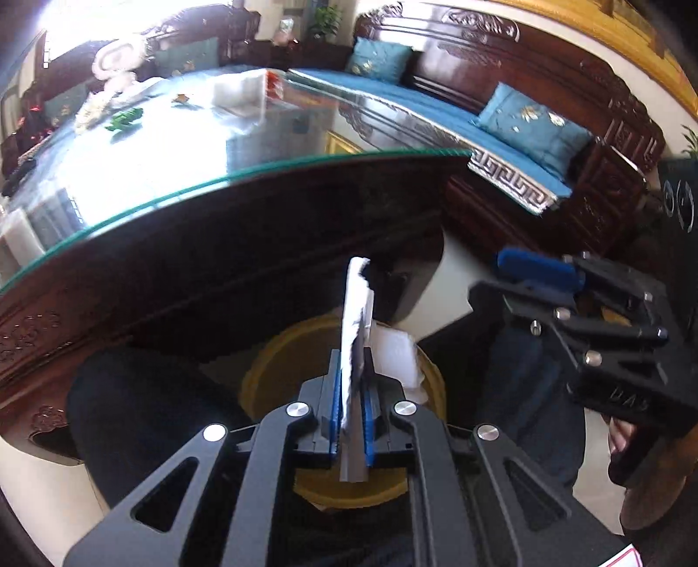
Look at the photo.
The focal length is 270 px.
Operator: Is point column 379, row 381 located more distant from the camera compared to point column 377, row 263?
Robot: nope
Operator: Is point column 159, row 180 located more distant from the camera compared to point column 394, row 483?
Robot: nope
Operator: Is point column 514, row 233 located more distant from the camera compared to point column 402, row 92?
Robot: nope
